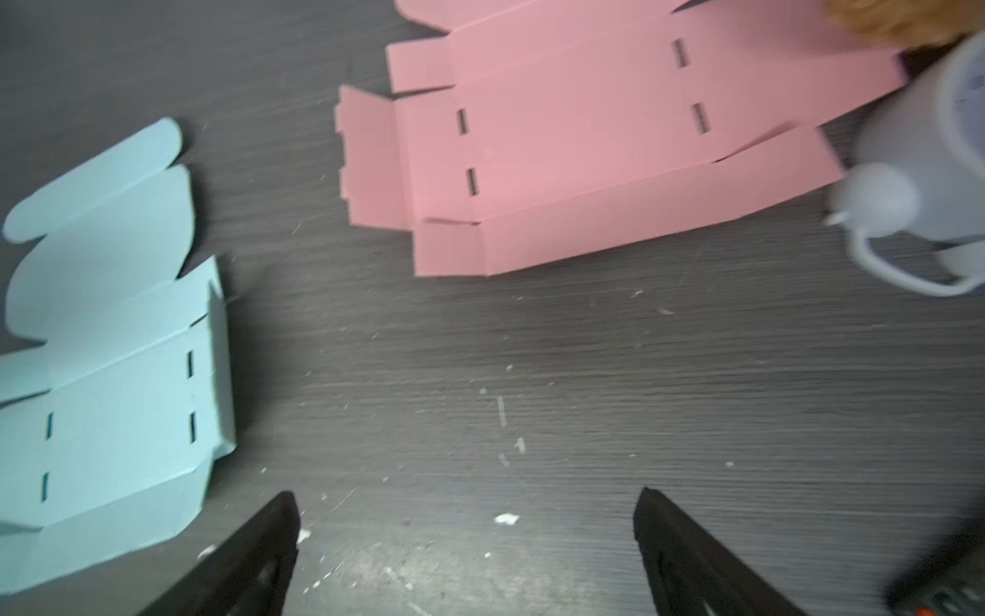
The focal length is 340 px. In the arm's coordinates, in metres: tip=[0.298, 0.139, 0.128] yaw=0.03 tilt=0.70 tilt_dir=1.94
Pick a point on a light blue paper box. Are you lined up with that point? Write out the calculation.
Light blue paper box: at (111, 445)
Going straight down, the gripper lands at: (520, 439)
Error right in the picture ≈ -0.322 m
Error up in the picture ≈ -0.013 m
Picture right, in the arm's axes = (cos(yaw), sin(yaw)) = (cos(0.03), sin(0.03)) = (1.000, 0.030)
Picture up, in the arm's axes = (-sin(yaw), cos(yaw)) = (-0.030, 1.000)
Move = error right * picture right + error up * picture up = -0.322 * (1.000, 0.030) + (-0.013) * (-0.030, 1.000) = (-0.322, -0.023) m
Target = tip + move = (0.298, 0.139) + (-0.322, -0.023) = (-0.024, 0.116) m
Length of the move = sqrt((-0.322)^2 + (-0.023)^2) = 0.323 m
Lined up (within 0.02 m)? 0.323 >= 0.02, so no
